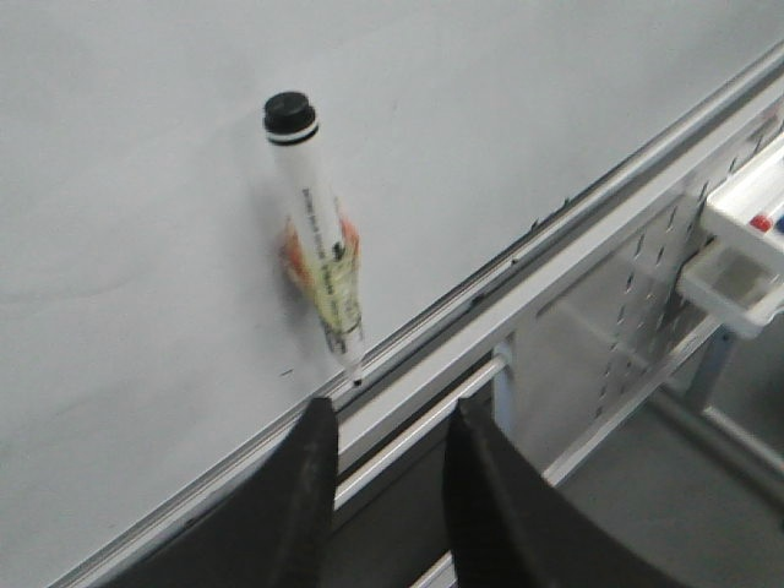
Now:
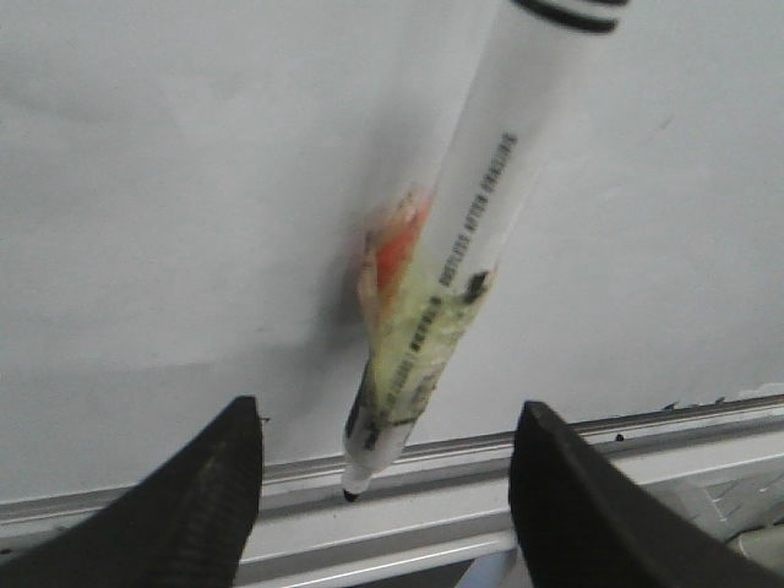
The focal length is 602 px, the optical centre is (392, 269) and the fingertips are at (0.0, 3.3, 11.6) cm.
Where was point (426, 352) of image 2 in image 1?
[337, 291]
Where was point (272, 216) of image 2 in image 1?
[232, 268]
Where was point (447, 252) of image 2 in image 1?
[314, 245]
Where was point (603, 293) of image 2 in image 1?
[432, 193]
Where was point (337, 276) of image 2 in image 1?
[279, 277]
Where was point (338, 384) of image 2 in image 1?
[315, 331]
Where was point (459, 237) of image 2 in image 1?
[314, 236]
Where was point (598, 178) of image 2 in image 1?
[379, 150]
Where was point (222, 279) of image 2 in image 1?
[227, 311]
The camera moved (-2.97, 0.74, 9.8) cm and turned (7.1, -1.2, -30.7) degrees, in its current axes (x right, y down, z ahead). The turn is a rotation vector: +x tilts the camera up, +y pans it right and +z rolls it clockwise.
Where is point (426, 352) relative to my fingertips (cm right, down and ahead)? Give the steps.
Same point in image 1: (337, 291)
Lens distortion: small
With the camera's turn undone = (337, 291) rotated by (-7.1, 1.2, 30.7) degrees = (326, 334)
Disparity in x = 326 - 426 = -100 px
Pixels from centre = 326 - 392 = -66 px
Depth = (focal length · move right - pixels from centre · move ahead) / disparity = (602 · (-2.97) - (-66) · 9.8) / (-100) = (-1787.94 - (-646.8)) / (-100) = -1141.14 / (-100) = 11.4 cm
Right of the camera = (x - centre x) · depth / focal length = (426 - 392) · 11.4 / 602 = 0.6 cm
Down from the camera = (y - centre y) · depth / focal length = (352 - 269) · 11.4 / 602 = 1.6 cm
From the fingertips = (right, down, depth) - fingertips = (0.6, 1.6, 11.4) - (0.0, 3.3, 11.6) = (0.6, -1.7, -0.2) cm
Between the fingers? maybe
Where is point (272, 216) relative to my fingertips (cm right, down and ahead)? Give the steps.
Same point in image 1: (232, 268)
Lens distortion: small
With the camera's turn undone = (232, 268) rotated by (-7.1, 1.2, 30.7) degrees = (248, 261)
Disparity in y = 261 - 216 = 45 px
Pixels from centre = 261 - 269 = -8 px
Depth = (focal length · move down - pixels from centre · move ahead) / disparity = (602 · 0.74 - (-8) · 9.8) / 45 = (445.48 - (-78.4)) / 45 = 523.88 / 45 = 11.6 cm
Right of the camera = (x - centre x) · depth / focal length = (272 - 392) · 11.6 / 602 = -2.3 cm
Down from the camera = (y - centre y) · depth / focal length = (216 - 269) · 11.6 / 602 = -1.0 cm
From the fingertips = (right, down, depth) - fingertips = (-2.3, -1.0, 11.6) - (0.0, 3.3, 11.6) = (-2.3, -4.3, 0.0) cm
Between the fingers? no
